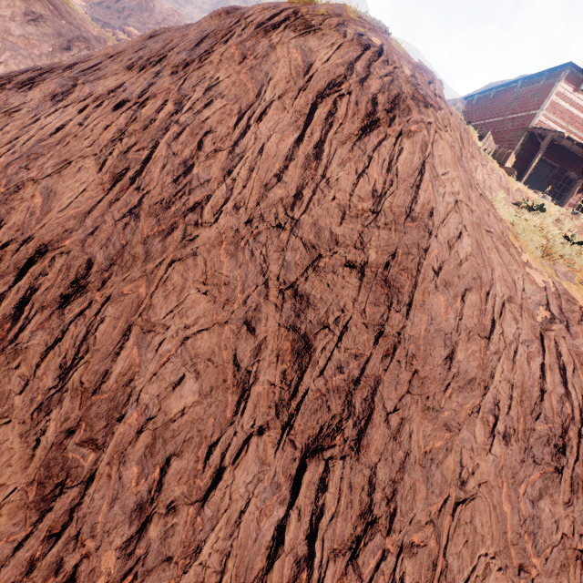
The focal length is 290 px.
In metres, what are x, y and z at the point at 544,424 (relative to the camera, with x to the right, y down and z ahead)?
(3.07, 1.62, 3.54)

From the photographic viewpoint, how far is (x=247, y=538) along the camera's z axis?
293 cm

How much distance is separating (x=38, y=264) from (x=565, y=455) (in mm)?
6958

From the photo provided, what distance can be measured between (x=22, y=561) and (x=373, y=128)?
19.9ft

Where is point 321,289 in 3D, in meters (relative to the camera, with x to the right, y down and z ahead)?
(0.37, -0.03, 3.64)

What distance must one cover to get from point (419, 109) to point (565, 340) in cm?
388

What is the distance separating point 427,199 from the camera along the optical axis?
3.84 meters

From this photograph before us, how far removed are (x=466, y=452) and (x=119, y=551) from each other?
3782 mm

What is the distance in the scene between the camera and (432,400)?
3.43 meters

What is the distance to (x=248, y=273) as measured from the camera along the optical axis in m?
3.67

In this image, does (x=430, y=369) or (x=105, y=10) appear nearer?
(x=430, y=369)

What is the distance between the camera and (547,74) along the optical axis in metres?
15.6

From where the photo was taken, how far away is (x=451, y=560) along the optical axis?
3.10m

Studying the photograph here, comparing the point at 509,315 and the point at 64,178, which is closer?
the point at 509,315

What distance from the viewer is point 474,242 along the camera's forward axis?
405 centimetres

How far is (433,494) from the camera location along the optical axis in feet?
10.7

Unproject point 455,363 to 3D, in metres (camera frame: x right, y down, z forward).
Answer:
(2.00, 0.87, 3.56)

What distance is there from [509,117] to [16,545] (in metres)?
24.8

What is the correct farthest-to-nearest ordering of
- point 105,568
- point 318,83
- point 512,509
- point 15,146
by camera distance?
point 15,146, point 318,83, point 512,509, point 105,568

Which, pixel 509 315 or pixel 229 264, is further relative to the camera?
pixel 509 315

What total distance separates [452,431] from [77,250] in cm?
520

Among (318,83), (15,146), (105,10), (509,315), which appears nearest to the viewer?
(509,315)

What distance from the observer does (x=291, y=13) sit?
18.4ft
